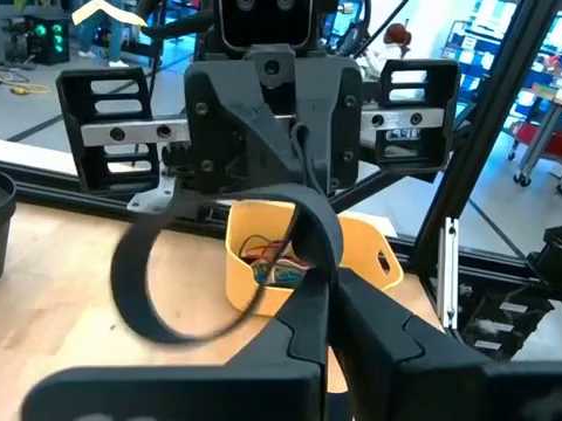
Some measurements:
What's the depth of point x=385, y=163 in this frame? Close to 20.9 centimetres.
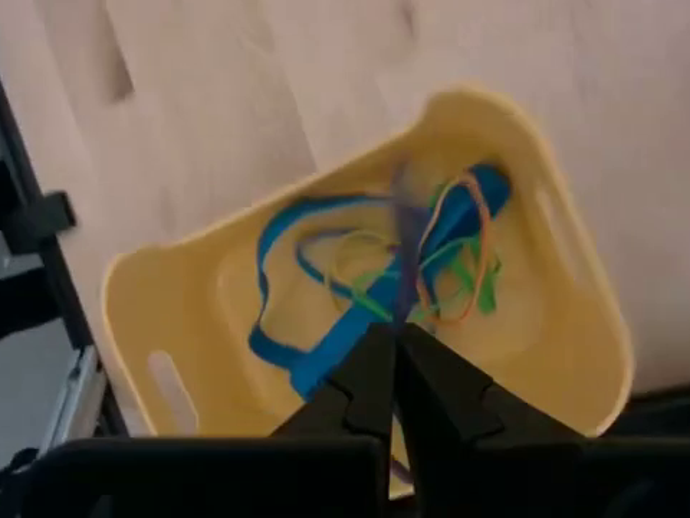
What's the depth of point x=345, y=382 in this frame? Close to 7.4 centimetres.
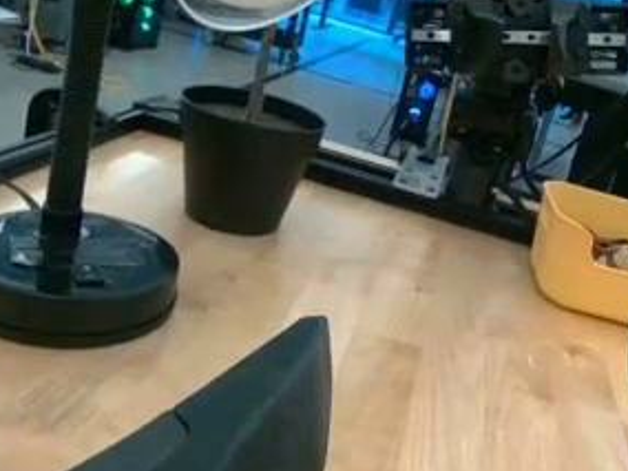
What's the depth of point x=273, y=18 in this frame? Close to 35.2 centimetres.
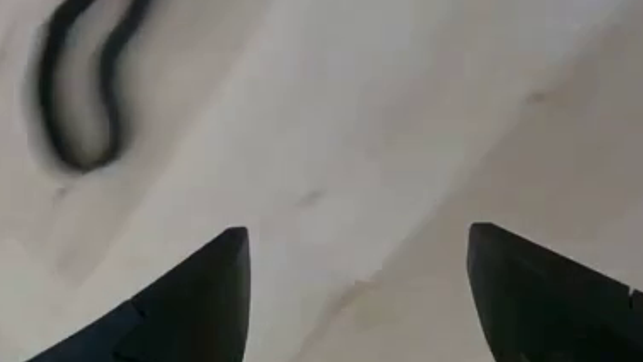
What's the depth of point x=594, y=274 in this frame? Close to 8.3 centimetres.
